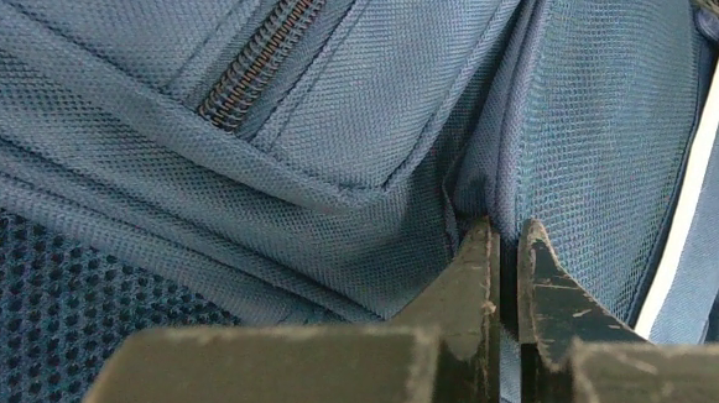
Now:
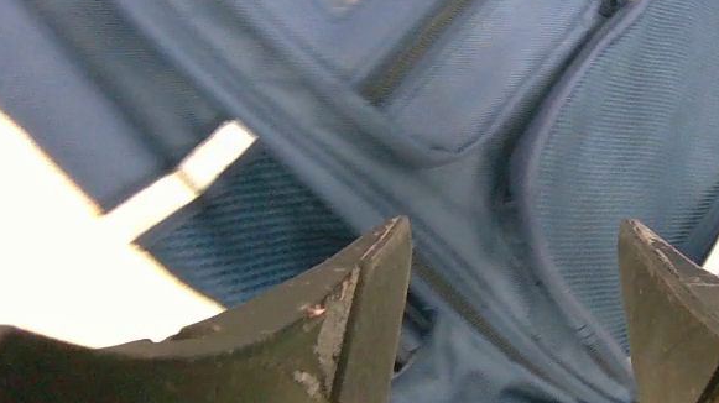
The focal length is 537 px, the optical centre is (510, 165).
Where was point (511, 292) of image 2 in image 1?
hidden
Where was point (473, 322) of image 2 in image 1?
hidden
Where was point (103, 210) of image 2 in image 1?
out of view
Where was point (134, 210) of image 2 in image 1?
out of view
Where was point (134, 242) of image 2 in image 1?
out of view
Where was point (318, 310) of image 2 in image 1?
on the gripper
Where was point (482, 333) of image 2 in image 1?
hidden
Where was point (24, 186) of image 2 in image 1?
out of view
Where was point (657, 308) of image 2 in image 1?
on the gripper
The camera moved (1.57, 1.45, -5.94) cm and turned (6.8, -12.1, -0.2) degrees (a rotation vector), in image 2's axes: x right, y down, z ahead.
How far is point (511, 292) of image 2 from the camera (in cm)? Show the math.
In image 1: hidden, so can't triangulate
Depth: about 21.6 cm
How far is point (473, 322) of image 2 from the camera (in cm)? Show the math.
In image 1: hidden, so can't triangulate
Depth: about 22.2 cm
